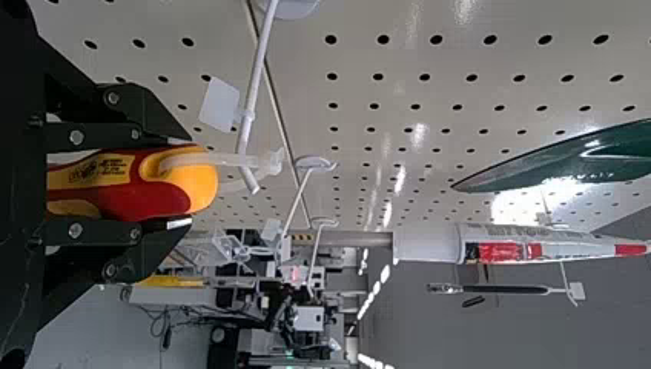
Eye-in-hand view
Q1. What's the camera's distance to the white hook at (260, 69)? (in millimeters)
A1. 142 mm

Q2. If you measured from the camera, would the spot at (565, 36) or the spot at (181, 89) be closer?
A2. The spot at (565, 36)

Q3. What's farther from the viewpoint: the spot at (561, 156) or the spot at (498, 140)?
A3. The spot at (498, 140)

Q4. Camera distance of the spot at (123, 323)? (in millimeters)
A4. 2090 mm

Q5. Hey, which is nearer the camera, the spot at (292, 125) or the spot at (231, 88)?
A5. The spot at (231, 88)

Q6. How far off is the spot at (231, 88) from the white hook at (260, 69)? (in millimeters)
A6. 16 mm

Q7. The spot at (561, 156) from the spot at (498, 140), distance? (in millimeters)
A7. 179 mm

